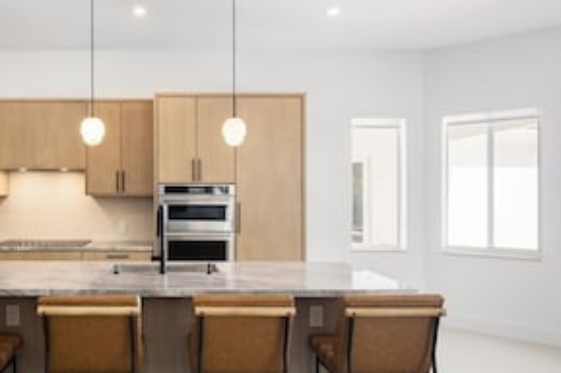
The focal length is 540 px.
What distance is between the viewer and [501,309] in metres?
5.77

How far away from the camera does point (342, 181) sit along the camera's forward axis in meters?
5.88

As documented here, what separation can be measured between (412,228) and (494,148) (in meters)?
1.12

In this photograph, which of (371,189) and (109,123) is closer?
(109,123)

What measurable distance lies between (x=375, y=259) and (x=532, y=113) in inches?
81.2

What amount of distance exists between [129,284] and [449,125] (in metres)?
4.41

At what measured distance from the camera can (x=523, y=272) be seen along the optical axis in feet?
18.6

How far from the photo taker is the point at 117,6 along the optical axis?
4.19m

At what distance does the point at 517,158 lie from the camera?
229 inches

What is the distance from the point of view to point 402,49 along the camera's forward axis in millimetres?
6014

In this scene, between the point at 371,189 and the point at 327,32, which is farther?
the point at 371,189

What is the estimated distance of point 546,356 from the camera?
5.12 m

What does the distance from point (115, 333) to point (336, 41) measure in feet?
13.5

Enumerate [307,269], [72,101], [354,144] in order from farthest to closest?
[354,144]
[72,101]
[307,269]

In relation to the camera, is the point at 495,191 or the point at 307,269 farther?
the point at 495,191

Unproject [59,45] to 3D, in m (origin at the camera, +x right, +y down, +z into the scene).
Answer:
(-2.28, -1.45, 5.18)

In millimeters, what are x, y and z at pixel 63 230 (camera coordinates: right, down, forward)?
(-2355, 468, 5449)

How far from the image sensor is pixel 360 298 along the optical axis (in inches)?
99.0

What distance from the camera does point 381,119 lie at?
605 centimetres

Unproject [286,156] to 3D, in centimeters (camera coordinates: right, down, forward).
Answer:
(1, -29, 529)

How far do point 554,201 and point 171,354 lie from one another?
4.11 metres

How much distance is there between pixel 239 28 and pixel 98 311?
11.0 ft

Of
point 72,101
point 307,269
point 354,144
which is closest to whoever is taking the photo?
point 307,269
